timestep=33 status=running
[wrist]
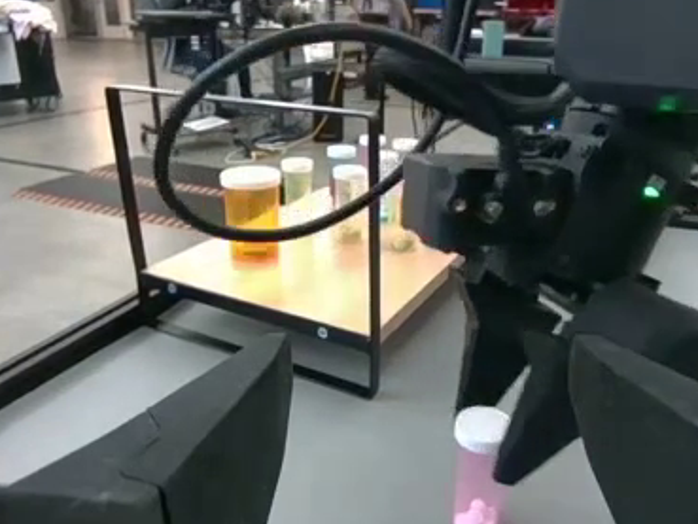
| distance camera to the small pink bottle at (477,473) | 28.1 cm |
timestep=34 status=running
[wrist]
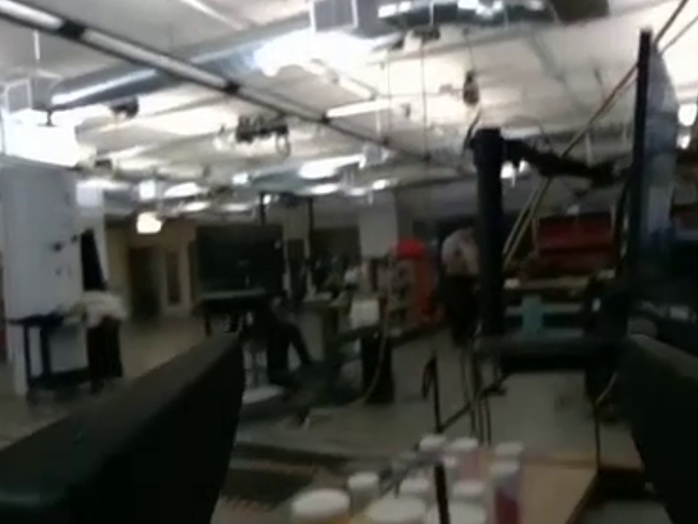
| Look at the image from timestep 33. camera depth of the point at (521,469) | 26.3 cm |
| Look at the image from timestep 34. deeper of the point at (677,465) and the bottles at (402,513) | the bottles at (402,513) |
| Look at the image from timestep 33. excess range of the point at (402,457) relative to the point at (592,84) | 18.3 cm |
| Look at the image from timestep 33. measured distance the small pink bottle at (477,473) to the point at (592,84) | 18.5 cm |
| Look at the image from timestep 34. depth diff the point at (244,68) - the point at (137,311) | -87.6 cm |
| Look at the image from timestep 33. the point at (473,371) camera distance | 30.2 cm |
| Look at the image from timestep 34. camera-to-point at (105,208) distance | 469.3 cm |
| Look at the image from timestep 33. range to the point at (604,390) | 9.0 cm |
